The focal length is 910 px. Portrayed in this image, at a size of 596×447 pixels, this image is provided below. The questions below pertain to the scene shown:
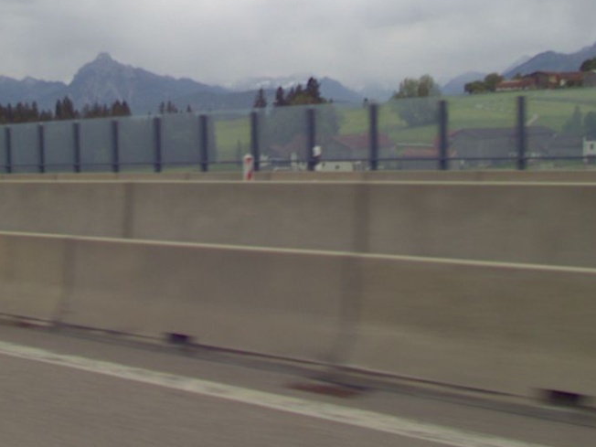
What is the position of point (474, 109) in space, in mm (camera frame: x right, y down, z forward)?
(4259, -2747, 22835)

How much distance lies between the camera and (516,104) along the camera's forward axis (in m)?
22.5

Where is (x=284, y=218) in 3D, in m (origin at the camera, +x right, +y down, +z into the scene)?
(-0.14, -0.06, 8.85)

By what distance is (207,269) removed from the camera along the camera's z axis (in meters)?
7.26

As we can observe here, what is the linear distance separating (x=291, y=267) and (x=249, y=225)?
2.35 metres

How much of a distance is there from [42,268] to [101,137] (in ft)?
75.5

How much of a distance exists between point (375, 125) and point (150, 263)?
1742 centimetres

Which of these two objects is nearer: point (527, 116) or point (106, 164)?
point (527, 116)

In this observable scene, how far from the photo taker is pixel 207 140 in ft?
81.3

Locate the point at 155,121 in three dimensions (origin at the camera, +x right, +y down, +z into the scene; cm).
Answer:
(-461, -322, 2902)

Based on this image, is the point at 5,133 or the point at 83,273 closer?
the point at 83,273

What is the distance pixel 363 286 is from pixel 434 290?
20.7 inches

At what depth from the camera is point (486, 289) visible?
5.98m

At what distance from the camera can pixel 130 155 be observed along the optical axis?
29.9 metres

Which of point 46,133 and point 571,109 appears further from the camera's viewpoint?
point 46,133

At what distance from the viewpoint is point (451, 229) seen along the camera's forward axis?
25.9ft

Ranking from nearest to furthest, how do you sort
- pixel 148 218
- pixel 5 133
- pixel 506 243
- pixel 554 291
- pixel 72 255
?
1. pixel 554 291
2. pixel 506 243
3. pixel 72 255
4. pixel 148 218
5. pixel 5 133

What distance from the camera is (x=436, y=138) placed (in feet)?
77.5

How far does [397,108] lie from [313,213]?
1598cm

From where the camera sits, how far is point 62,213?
10660mm

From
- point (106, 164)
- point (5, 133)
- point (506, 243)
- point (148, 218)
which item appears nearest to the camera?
point (506, 243)

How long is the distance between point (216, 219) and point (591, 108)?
14334 mm

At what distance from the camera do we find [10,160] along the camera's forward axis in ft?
111
